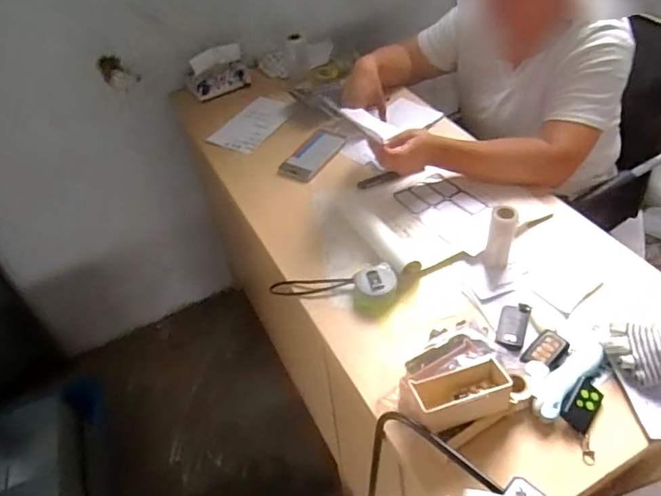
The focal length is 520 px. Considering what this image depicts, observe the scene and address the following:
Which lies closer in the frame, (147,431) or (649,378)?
(649,378)

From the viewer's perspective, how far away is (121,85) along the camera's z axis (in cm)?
120.7

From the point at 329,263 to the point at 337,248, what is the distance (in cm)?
2.8

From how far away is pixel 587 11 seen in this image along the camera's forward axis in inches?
37.24

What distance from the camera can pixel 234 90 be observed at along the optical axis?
4.042 feet

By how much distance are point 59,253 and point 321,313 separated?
0.98m

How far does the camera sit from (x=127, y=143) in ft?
4.19

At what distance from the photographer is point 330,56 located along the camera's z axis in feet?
4.30

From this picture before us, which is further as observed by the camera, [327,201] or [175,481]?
[175,481]

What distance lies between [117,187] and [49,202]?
163 millimetres

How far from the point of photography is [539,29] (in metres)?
1.00

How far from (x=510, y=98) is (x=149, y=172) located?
88.0cm

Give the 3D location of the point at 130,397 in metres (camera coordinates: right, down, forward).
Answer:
(-0.558, 0.416, 1.465)

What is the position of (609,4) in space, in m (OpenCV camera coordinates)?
(0.511, -0.445, 0.960)

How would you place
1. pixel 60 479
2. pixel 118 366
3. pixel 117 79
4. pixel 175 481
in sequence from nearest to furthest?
pixel 60 479
pixel 117 79
pixel 175 481
pixel 118 366

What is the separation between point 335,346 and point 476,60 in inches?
28.99

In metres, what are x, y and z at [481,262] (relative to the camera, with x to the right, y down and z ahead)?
(0.236, 0.023, 0.817)

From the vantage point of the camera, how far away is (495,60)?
3.621 feet

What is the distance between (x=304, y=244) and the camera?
89.4 cm

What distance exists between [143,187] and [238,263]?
14.21 inches

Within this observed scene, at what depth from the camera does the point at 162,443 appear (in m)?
1.39

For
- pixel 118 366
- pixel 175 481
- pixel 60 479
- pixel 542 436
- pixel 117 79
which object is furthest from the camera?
pixel 118 366

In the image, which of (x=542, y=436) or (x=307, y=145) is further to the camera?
(x=307, y=145)
